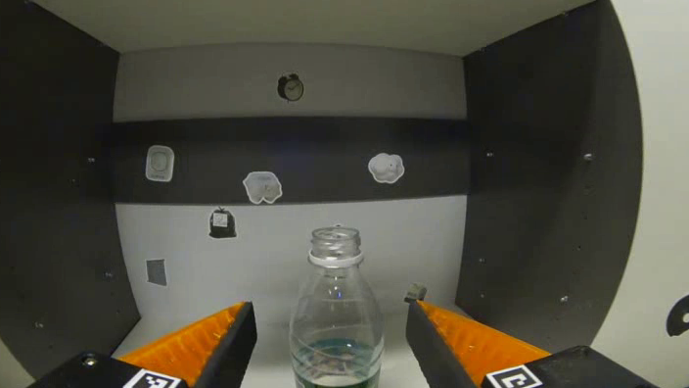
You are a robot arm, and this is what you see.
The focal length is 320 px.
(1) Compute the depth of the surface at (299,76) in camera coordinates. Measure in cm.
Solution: 35.4 cm
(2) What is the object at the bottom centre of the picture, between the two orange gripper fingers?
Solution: A clear plastic bottle
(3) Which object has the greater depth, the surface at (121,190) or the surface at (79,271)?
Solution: the surface at (121,190)
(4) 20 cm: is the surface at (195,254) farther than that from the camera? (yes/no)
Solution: yes
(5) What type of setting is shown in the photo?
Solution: The setting is a box-like enclosure with dark side walls and a light back wall crossed by a dark horizontal band.
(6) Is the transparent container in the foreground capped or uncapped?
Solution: It is uncapped, with its threaded neck exposed.
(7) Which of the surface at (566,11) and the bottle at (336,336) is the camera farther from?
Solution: the surface at (566,11)
